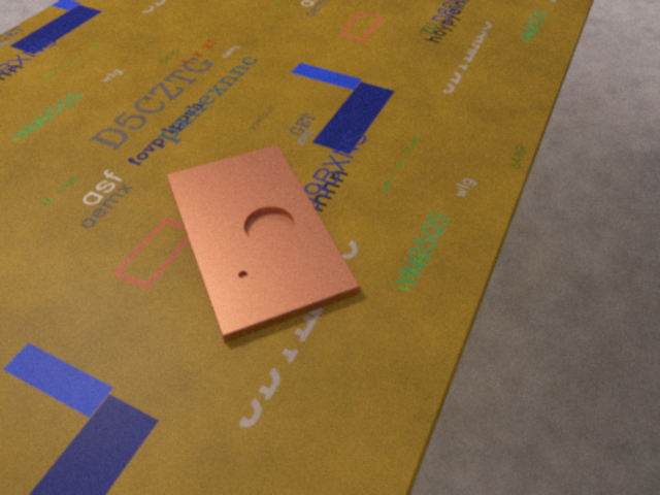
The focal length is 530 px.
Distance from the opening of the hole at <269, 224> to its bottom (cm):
0.5
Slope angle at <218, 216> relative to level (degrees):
0
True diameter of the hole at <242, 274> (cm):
0.6
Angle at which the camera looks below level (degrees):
50
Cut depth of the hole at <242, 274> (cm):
0.3
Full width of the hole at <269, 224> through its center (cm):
3.4
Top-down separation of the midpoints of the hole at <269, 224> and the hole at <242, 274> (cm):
4.4
